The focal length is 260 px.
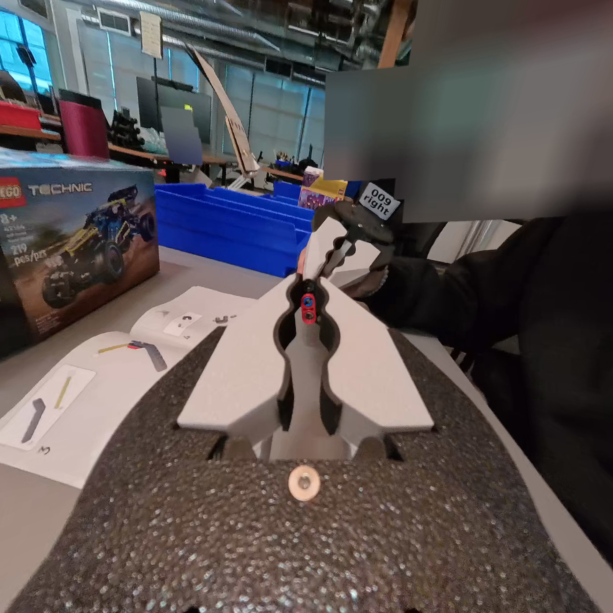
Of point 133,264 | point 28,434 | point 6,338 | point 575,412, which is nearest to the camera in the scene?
point 28,434

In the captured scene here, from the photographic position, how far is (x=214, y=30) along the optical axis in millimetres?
4434

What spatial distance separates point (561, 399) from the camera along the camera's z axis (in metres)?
0.245

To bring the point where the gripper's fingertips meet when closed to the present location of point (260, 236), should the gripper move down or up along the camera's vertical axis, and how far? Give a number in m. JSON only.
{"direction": "up", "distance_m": 0.106}

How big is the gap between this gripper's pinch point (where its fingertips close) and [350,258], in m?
0.086

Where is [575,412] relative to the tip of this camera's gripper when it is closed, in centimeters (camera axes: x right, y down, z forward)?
(24.6, 11.1, 8.2)

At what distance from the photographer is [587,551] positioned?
0.570 ft

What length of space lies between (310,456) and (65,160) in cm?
34.5

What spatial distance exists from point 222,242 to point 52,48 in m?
8.169

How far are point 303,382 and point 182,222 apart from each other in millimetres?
372

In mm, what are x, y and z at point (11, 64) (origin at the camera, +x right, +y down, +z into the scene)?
(-5298, -4357, 4621)

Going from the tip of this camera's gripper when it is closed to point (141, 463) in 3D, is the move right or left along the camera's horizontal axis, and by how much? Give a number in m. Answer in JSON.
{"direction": "left", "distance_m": 0.036}

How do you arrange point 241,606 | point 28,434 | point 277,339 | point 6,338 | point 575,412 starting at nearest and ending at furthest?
point 241,606, point 277,339, point 28,434, point 6,338, point 575,412

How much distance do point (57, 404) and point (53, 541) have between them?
82mm

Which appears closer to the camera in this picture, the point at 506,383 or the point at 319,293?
the point at 319,293

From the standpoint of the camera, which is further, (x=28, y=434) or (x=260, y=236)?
(x=260, y=236)

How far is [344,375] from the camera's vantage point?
7.7cm

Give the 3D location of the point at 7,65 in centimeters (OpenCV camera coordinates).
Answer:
(-534.2, -430.5, 459.0)

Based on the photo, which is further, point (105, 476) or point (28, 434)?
point (28, 434)

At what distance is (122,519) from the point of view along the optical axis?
0.046m

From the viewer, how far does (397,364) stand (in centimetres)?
8.2

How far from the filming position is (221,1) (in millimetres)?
3822

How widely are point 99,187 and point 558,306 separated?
19.29 inches

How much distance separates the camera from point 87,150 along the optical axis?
464 millimetres

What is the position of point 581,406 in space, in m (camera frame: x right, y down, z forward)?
(0.249, 0.091, 0.233)

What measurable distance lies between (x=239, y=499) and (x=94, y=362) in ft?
0.704

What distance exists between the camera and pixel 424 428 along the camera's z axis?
0.064 meters
